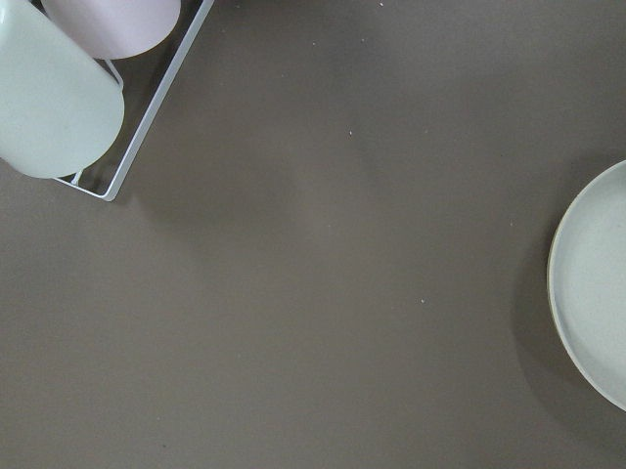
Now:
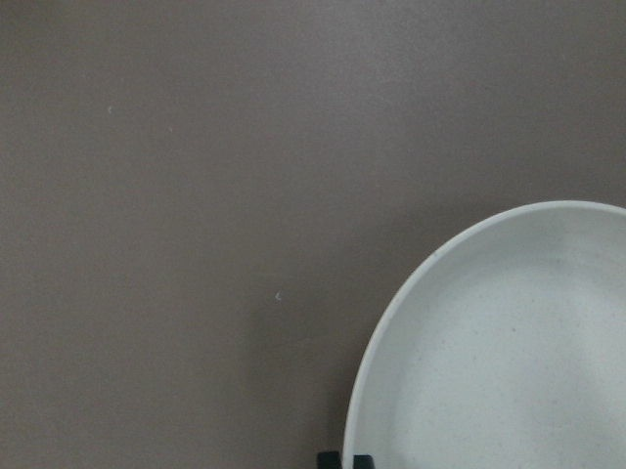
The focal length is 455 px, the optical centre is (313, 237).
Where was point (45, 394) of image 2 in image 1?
[412, 265]
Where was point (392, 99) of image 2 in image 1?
[571, 118]
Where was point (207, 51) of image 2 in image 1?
[473, 96]
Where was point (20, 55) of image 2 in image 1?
[385, 104]
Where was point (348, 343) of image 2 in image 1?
[549, 248]
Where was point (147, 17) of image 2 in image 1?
[442, 79]
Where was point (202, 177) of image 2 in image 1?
[474, 164]
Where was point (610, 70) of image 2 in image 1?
out of view
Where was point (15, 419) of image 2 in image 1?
[400, 276]
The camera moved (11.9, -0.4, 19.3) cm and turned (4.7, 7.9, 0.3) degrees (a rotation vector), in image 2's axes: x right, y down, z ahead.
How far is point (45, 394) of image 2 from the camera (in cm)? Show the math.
In image 1: (412, 265)
Lens distortion: small
Corrected for the turn = (412, 265) rotated by (-4.7, -7.9, -0.3) degrees = (349, 301)
Shift in x = 349 - 45 = 304 px
Pixels from centre = 349 - 313 = 36 px
Depth = (focal length · move right - pixels from centre · move ahead) / shift = (455 · 11.9 - 36 · 19.3) / 304 = (5414.5 - 694.8) / 304 = 4719.7 / 304 = 15.5 cm
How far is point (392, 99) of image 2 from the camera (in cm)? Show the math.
In image 1: (571, 118)
Lens distortion: small
Corrected for the turn = (571, 118) rotated by (-4.7, -7.9, -0.3) degrees = (490, 162)
Shift in x = 490 - 392 = 98 px
Pixels from centre = 490 - 313 = 177 px
Depth = (focal length · move right - pixels from centre · move ahead) / shift = (455 · 11.9 - 177 · 19.3) / 98 = (5414.5 - 3416.1) / 98 = 1998.4 / 98 = 20.4 cm
